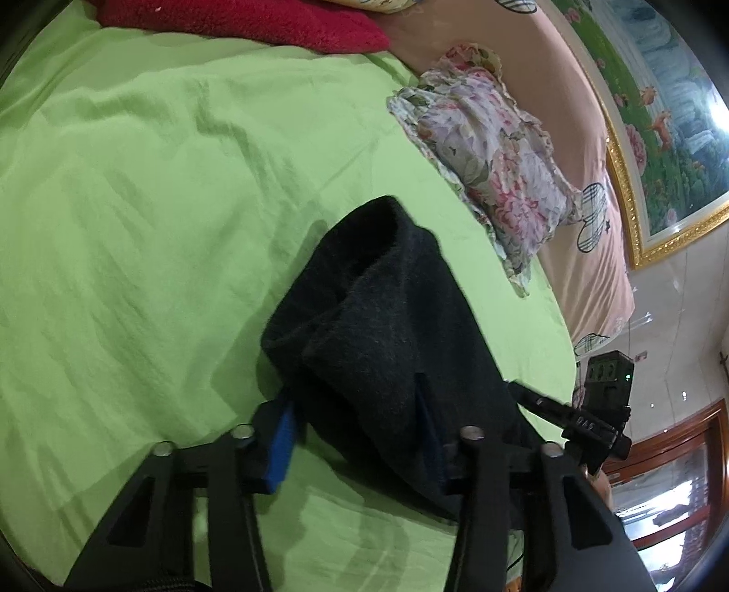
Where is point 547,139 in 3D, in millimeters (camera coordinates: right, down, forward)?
(397, -348, 415)

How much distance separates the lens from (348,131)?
0.752 ft

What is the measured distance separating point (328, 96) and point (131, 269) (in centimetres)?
25.2

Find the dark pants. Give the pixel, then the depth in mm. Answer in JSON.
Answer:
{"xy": [392, 337], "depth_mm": 109}

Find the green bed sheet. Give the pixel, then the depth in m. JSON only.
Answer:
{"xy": [136, 219], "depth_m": 0.084}

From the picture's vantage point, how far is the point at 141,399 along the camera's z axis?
0.072 metres

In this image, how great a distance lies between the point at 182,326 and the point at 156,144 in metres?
0.093

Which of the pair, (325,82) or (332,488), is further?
(325,82)

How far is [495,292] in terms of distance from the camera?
1.345 ft

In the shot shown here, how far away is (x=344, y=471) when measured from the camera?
121 millimetres

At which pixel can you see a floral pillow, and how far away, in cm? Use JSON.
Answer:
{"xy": [491, 164], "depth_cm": 42.8}

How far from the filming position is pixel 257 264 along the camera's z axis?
12.4 cm

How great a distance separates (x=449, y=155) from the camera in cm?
42.9

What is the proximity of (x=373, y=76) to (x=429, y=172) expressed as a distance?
0.688ft

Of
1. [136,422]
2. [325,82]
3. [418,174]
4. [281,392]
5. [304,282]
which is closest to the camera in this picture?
[136,422]

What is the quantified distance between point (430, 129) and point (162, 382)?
503 millimetres

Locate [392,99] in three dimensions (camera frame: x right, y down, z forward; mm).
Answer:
(55, -339, 371)

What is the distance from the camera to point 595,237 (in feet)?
1.952

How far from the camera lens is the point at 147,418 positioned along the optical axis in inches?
2.82

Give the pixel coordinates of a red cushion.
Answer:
(254, 23)
